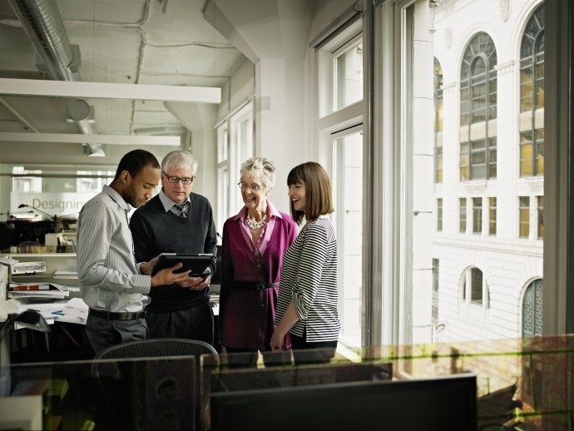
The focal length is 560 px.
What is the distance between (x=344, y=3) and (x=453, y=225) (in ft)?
5.60

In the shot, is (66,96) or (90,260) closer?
(90,260)

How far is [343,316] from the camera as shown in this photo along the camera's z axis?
407cm

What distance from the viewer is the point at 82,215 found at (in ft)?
6.96

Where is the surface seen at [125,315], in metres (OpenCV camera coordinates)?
(-0.64, 0.40, 2.21)

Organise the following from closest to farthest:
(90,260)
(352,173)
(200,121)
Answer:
1. (90,260)
2. (352,173)
3. (200,121)

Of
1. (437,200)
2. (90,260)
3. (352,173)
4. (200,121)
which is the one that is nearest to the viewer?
(90,260)

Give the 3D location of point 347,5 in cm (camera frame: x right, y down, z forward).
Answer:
(38, -133, 352)

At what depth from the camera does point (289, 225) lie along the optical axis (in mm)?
2658

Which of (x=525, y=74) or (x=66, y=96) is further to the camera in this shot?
(x=66, y=96)

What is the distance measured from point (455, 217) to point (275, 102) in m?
2.16

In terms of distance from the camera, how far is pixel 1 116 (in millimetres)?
4270

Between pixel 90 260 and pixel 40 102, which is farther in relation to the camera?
pixel 40 102

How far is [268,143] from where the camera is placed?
4.44m

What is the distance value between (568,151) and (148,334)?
1.78 m

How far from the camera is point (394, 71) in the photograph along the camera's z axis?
3.10 meters

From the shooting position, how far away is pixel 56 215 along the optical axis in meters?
4.40

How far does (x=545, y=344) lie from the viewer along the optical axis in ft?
3.67

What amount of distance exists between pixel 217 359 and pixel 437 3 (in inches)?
96.7

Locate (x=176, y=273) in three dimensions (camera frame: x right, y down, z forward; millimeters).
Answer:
(-466, 244, 2354)

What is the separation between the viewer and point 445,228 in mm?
2783

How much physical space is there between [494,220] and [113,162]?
3.15 meters

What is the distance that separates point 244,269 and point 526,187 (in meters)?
1.24
